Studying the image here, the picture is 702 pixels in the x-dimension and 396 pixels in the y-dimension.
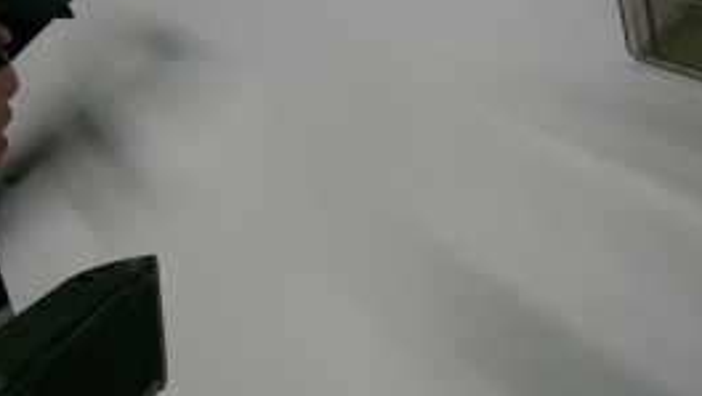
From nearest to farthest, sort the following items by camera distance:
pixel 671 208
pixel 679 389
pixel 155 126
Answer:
pixel 679 389 < pixel 671 208 < pixel 155 126

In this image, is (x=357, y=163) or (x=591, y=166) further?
(x=357, y=163)

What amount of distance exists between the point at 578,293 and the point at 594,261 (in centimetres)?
1.1

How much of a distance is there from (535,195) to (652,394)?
0.07 metres

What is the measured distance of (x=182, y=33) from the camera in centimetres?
39.7

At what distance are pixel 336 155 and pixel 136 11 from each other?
284mm

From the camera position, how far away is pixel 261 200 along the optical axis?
265mm

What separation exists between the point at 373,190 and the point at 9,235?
0.888 feet

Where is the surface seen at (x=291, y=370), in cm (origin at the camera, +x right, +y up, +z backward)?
(-2.1, -6.3, -20.7)

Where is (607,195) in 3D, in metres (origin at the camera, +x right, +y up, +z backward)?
(0.081, 0.001, -0.178)

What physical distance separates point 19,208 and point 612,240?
1.207 feet

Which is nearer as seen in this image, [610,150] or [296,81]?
[610,150]

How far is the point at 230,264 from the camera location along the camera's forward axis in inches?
10.01

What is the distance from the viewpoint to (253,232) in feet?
0.84

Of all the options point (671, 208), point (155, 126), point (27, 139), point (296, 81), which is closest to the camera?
point (671, 208)

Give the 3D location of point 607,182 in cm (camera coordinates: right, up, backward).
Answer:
(8.2, 0.5, -18.0)

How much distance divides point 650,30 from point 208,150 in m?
0.21

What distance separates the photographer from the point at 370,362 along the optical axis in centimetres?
19.2

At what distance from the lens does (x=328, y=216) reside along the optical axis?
238mm

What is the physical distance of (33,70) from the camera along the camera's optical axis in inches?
20.15

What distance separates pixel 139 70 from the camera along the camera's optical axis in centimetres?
40.1

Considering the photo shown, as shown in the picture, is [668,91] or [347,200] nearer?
[668,91]

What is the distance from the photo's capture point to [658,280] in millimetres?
156
